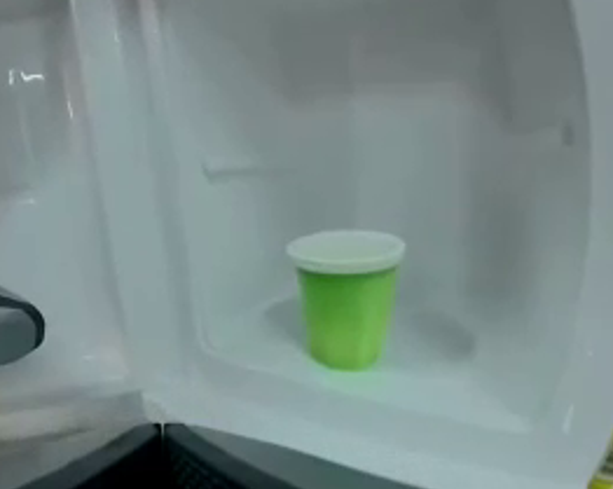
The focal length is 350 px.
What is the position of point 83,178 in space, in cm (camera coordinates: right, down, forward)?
(-15.4, -5.0, 21.3)

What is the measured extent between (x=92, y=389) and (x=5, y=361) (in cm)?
13.6

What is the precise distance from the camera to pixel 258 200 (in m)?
0.306

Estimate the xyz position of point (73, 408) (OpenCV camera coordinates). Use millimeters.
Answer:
(-172, 132, 217)

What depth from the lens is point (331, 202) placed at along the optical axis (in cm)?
35.5

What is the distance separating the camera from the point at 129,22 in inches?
7.99

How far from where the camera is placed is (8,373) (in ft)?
0.649

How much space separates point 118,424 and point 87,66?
0.274m

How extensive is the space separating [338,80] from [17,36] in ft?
0.904

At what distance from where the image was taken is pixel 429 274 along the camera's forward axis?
1.096ft

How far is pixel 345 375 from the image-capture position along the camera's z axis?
0.746ft

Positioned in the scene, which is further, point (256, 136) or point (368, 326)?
point (256, 136)

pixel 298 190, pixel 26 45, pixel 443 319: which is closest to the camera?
pixel 26 45

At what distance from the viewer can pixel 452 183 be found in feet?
1.021

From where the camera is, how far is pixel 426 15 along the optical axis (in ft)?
0.931

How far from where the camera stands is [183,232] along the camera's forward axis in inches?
9.26

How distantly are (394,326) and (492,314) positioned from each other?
3.87 inches

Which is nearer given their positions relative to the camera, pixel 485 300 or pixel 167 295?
pixel 167 295

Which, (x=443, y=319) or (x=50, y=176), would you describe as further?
(x=443, y=319)

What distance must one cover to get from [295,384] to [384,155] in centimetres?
21.1

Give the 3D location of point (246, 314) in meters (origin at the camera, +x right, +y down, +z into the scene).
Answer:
(-0.049, 0.060, 0.298)

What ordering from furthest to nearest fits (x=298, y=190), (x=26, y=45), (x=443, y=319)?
(x=298, y=190) > (x=443, y=319) > (x=26, y=45)

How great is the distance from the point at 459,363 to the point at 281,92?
272 mm
